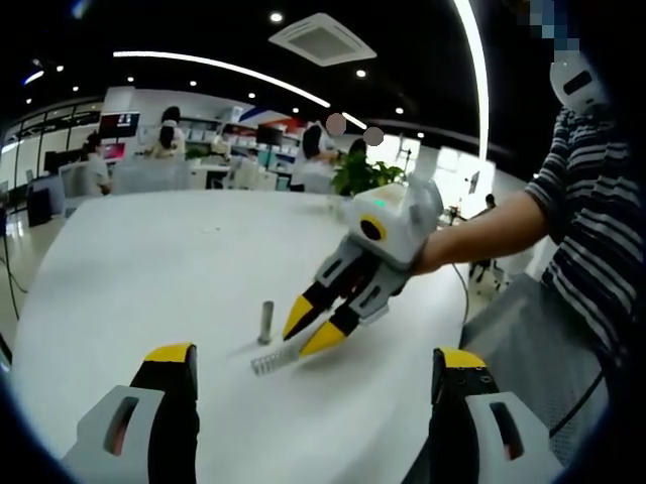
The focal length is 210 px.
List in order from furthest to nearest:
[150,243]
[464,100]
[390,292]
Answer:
[464,100]
[150,243]
[390,292]

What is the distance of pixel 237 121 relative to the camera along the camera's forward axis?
442.6 centimetres

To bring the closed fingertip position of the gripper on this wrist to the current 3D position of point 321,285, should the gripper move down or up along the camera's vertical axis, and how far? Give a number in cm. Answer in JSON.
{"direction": "up", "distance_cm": 2.2}

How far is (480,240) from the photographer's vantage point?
220 millimetres

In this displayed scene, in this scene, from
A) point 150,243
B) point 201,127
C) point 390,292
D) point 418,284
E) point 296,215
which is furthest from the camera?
point 201,127

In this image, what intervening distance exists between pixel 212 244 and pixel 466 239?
475 millimetres

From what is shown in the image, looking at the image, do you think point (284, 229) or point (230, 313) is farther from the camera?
point (284, 229)

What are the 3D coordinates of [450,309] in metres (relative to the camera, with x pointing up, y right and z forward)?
(-0.127, 0.283, 0.387)

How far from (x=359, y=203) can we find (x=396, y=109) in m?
5.01

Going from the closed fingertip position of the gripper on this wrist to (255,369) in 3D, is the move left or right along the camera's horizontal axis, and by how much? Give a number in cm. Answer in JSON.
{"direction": "left", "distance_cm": 6.9}

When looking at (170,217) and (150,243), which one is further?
(170,217)

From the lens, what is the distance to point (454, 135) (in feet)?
11.54

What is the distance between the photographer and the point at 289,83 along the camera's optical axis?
12.232 feet

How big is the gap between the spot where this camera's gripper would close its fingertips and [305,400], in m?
0.10

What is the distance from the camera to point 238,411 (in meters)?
0.14

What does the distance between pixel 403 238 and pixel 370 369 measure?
0.530ft

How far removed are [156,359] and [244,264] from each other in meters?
0.34

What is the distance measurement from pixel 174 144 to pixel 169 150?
105mm

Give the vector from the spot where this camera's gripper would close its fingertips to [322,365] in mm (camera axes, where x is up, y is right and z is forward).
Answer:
(-72, 0, 102)

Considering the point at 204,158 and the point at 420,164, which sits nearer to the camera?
the point at 204,158

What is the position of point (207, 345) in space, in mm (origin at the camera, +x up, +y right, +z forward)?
(-107, -126, 200)

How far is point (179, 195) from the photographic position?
0.82m

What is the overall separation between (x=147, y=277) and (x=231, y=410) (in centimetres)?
25.9

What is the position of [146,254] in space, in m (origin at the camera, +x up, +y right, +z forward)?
(-0.009, -0.341, 0.322)

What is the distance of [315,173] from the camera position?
152.6 cm

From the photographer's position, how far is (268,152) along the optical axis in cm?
406.2

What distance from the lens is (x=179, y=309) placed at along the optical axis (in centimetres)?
23.6
